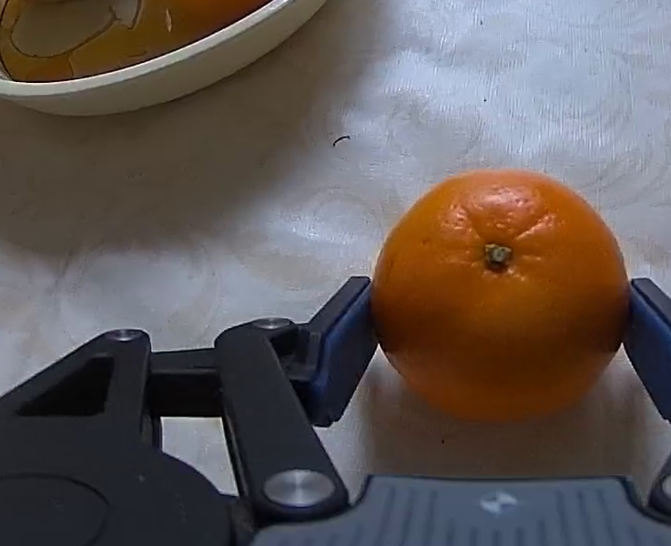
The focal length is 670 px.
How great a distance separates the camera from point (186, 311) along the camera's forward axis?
187 mm

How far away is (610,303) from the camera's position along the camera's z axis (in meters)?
0.117

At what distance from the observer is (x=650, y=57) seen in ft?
0.658

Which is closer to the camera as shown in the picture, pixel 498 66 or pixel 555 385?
pixel 555 385

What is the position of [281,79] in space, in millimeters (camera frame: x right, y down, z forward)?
(-19, -64, 222)

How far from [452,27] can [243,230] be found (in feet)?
0.332

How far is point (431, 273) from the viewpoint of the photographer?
0.395 ft

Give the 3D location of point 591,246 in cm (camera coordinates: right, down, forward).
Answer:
(4.6, -0.4, 11.7)

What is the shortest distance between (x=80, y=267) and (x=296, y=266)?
0.227 feet

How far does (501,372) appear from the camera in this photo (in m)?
0.117

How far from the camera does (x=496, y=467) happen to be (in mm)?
153

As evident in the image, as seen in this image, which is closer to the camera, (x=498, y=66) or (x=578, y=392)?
(x=578, y=392)

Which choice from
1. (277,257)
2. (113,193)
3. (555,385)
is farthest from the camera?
(113,193)

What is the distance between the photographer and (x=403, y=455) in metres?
0.158

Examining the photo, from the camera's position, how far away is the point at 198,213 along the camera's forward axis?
202 mm

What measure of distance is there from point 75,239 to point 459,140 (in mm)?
125

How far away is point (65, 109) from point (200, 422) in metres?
0.108
